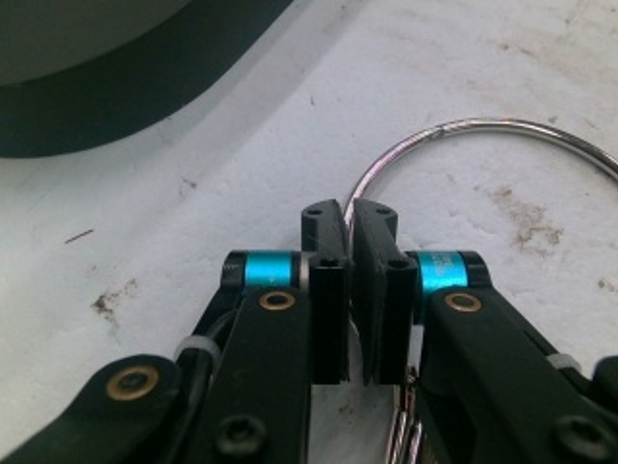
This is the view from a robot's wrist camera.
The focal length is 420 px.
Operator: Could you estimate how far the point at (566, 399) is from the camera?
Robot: Estimated at 0.050m.
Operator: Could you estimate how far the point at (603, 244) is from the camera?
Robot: Estimated at 0.111m.
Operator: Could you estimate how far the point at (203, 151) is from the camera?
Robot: Estimated at 0.129m.
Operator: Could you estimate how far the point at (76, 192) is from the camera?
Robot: Estimated at 0.126m.
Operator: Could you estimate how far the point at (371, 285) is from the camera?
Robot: Estimated at 0.079m.
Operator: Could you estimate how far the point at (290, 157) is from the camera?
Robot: Estimated at 0.126m.
